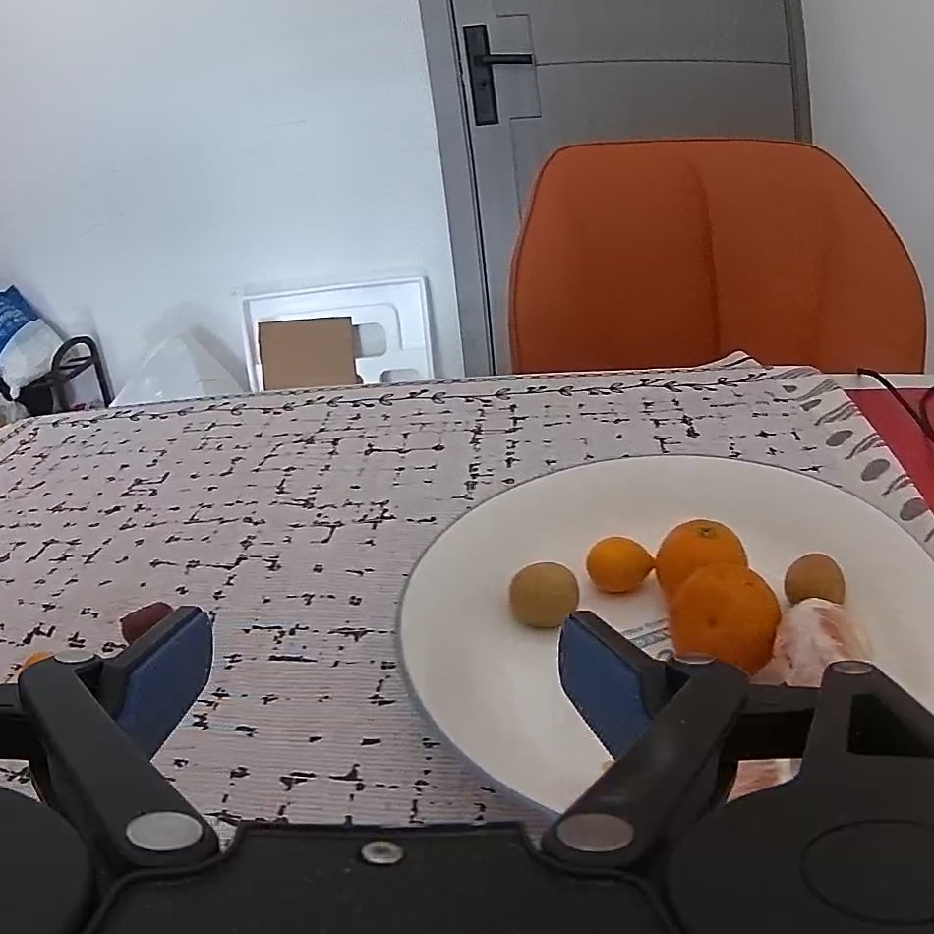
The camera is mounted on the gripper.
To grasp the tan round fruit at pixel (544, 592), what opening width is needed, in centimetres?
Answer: About 2.8 centimetres across.
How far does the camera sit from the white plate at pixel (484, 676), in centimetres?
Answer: Around 25.1 centimetres.
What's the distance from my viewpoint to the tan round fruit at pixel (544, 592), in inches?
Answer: Estimated at 10.8 inches.
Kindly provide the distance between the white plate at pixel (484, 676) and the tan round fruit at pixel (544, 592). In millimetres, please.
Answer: That's roughly 43 millimetres.
